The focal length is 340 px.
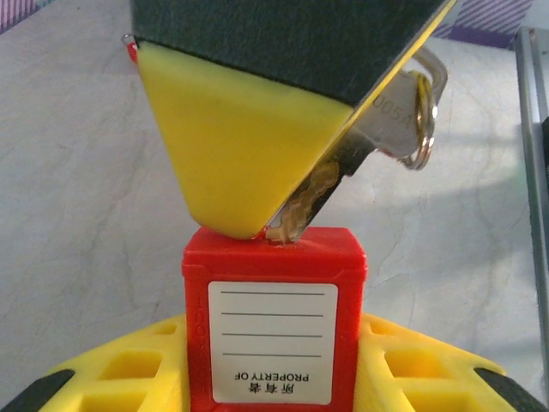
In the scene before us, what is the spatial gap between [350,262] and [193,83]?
4.3 cm

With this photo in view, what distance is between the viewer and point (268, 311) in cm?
6.8

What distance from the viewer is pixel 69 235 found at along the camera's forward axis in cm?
29.7

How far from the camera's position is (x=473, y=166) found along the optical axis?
0.341 m

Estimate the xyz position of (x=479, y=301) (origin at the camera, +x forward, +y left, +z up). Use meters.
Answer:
(0.261, -0.164, -0.074)

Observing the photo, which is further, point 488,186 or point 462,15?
point 462,15

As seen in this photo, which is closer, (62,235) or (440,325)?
(440,325)

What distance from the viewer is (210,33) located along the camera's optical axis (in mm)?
48

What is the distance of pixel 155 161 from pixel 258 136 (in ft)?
1.042

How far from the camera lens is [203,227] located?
0.080 m

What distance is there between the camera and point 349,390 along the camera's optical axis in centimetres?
7.2

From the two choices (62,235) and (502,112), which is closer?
(62,235)

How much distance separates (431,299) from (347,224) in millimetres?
90

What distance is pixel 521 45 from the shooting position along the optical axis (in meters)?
0.473

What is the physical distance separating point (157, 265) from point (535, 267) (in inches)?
12.44

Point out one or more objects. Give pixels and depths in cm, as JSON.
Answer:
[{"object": "red lock", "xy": [274, 265], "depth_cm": 6.7}, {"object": "key", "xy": [369, 128], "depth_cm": 7.2}, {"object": "table", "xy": [78, 172], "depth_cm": 33.8}]

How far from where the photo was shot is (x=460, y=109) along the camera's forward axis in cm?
39.1

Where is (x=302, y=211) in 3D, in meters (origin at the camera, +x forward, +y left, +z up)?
(0.072, -0.007, -0.001)
